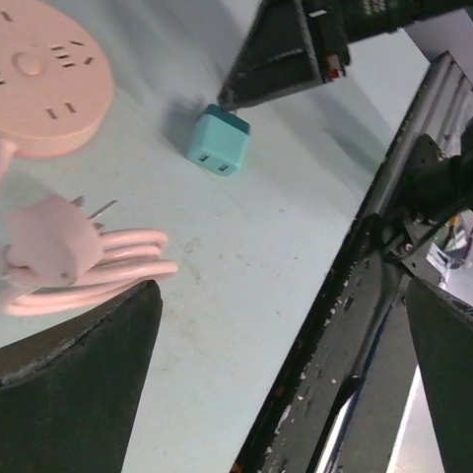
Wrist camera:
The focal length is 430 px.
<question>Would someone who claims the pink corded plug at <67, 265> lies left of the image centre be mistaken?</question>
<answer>No</answer>
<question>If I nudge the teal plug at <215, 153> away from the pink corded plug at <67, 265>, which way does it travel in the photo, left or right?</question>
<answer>Right</answer>
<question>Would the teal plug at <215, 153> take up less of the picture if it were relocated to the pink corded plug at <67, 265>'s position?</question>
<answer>No</answer>
